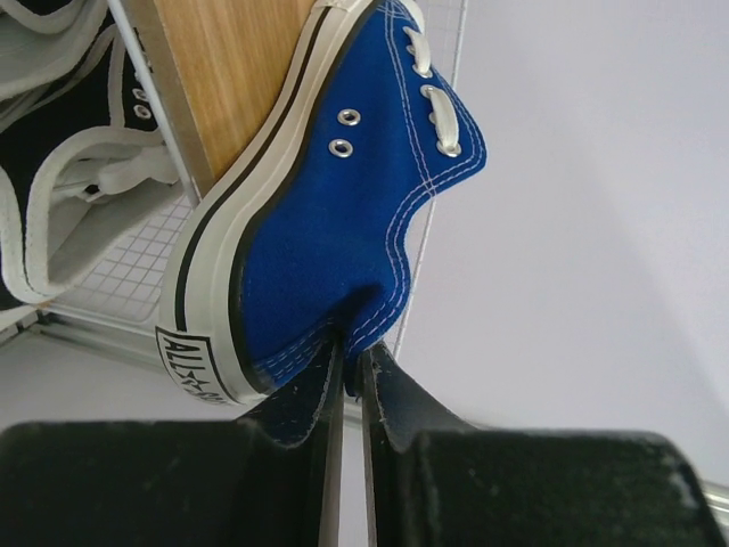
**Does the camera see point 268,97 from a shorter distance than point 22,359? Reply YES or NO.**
YES

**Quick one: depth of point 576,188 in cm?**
37.5

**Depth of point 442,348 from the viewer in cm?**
50.2

